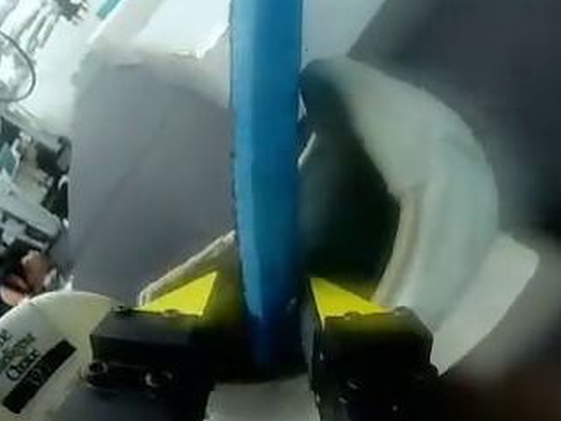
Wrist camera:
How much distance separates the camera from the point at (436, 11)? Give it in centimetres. 24.3 centimetres.
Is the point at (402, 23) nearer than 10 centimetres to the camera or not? No.
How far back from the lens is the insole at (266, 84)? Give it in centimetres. 8.7 centimetres.
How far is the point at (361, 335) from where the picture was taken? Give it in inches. 3.4 inches.
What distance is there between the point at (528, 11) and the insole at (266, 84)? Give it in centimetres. 21.8 centimetres.
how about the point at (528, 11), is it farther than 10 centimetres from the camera Yes.
